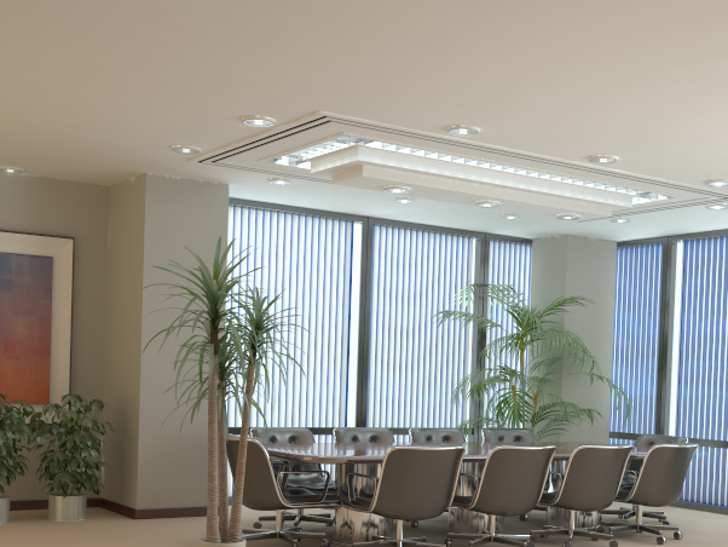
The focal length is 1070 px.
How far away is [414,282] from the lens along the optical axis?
1205cm

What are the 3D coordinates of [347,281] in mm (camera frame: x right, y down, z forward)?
(-173, 92, 11529)

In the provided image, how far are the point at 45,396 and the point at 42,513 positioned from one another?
1.08m

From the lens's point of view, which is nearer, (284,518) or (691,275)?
(284,518)

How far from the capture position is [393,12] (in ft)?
17.1

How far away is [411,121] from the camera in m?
7.32

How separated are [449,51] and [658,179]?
367 centimetres

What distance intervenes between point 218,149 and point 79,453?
2929mm

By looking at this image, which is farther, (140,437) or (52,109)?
(140,437)

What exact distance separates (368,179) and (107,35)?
9.98 ft

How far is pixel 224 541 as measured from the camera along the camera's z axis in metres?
5.75

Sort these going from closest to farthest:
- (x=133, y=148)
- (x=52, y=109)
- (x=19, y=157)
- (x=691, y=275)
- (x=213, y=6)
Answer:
(x=213, y=6) → (x=52, y=109) → (x=133, y=148) → (x=19, y=157) → (x=691, y=275)

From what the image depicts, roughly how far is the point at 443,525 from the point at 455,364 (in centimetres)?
305

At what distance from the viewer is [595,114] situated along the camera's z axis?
6.91 m

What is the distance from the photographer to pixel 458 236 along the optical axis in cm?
1238

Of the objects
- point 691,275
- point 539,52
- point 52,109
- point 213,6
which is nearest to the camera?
point 213,6

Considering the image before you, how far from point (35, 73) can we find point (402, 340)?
6.07m

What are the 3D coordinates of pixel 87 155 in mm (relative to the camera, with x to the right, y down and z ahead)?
(-2238, -938, 8950)

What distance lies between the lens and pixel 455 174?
864cm

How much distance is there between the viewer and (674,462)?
8757mm

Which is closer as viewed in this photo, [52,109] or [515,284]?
[52,109]

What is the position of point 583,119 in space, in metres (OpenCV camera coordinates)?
(1.42, -0.99, 7.04)

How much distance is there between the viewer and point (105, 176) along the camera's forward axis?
9.85 m
